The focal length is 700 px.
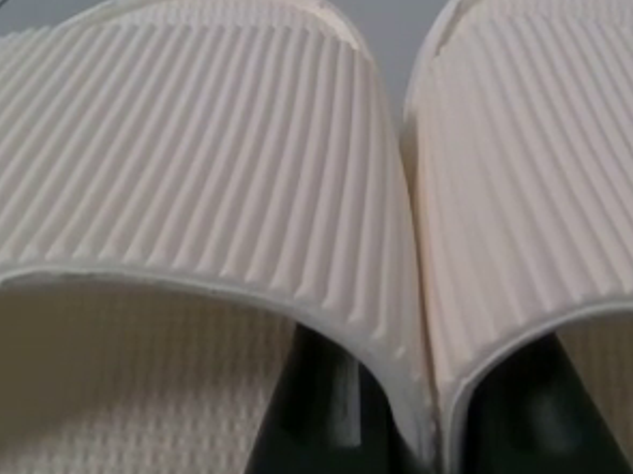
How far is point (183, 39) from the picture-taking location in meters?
0.138

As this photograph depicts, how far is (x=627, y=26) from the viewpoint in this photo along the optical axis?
0.146 m

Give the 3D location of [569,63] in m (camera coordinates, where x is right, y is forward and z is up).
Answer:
(0.049, 0.132, 0.033)

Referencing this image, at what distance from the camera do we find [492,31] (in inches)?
5.79

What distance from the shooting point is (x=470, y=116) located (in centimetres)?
12.5

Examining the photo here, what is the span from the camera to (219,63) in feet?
0.428

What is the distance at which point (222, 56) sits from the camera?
0.434 feet

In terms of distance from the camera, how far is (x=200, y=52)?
134 mm

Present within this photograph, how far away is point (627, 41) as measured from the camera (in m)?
0.139

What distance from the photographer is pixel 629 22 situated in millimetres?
150
